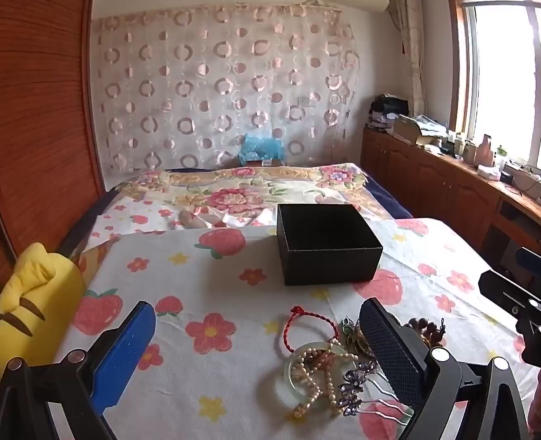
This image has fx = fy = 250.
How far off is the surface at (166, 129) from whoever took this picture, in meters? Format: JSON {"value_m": 1.91}
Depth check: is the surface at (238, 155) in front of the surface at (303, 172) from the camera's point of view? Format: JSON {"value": false}
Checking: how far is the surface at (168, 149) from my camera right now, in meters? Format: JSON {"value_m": 1.99}
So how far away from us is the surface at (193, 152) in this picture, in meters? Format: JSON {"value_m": 2.05}
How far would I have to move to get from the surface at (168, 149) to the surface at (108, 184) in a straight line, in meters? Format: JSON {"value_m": 0.68}
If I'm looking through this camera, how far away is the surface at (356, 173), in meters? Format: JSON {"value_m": 1.46}
